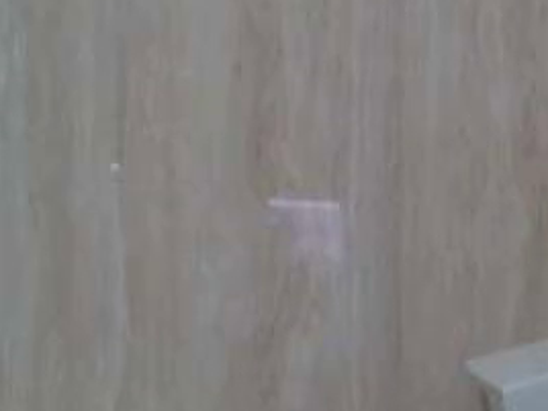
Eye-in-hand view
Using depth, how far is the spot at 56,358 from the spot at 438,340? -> 0.278 meters
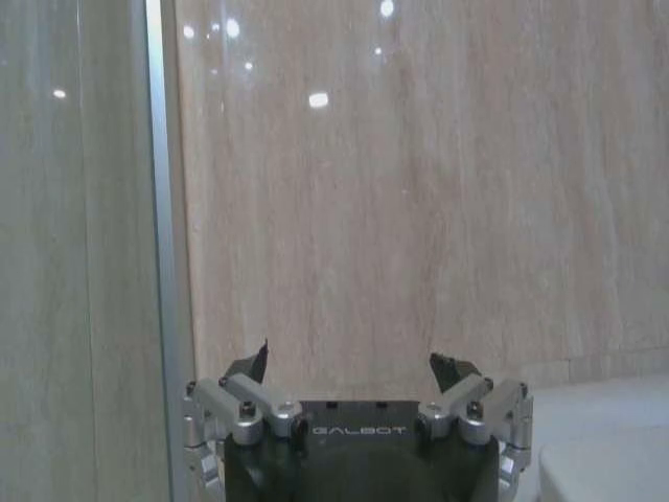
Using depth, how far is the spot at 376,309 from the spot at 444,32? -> 0.355 meters
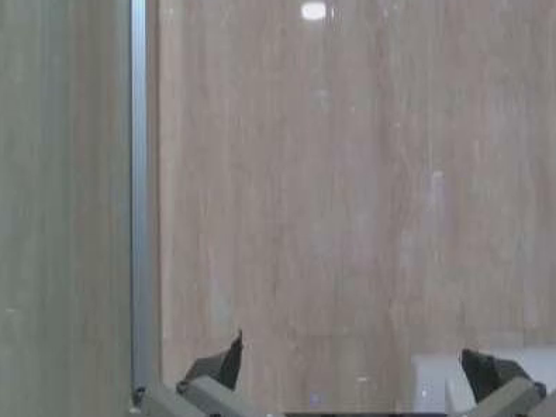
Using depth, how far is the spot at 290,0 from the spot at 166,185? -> 0.295 meters
